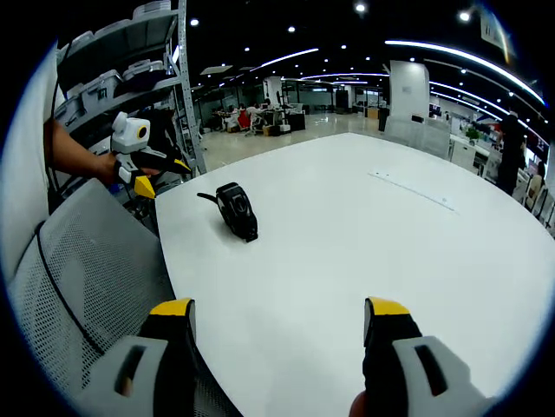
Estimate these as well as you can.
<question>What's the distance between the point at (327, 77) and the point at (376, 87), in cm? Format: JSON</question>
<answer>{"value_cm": 181.1}</answer>
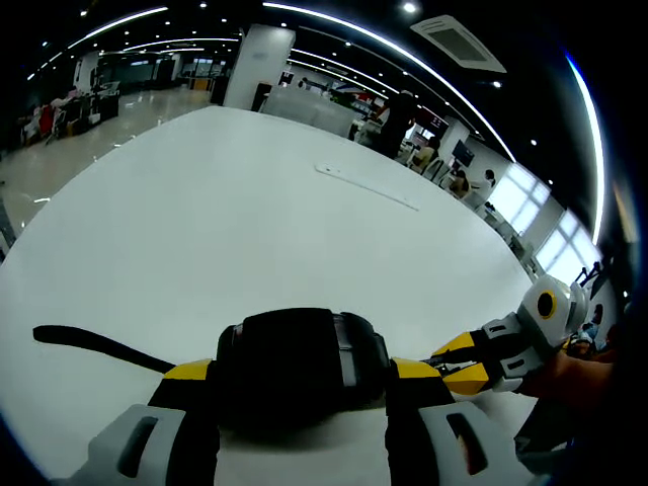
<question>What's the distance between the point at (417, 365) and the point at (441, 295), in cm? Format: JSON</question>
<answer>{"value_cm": 24.5}</answer>
